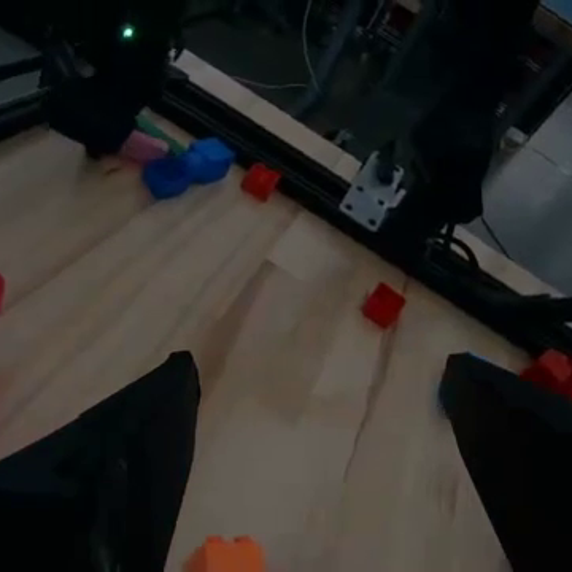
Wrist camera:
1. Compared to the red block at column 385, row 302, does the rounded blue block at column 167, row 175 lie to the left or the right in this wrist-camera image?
left
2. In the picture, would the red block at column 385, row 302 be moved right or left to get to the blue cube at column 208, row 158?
left
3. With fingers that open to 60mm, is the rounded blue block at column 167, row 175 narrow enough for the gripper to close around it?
yes
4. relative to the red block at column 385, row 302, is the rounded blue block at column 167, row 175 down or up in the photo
up
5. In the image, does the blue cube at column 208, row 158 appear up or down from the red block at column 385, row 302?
up
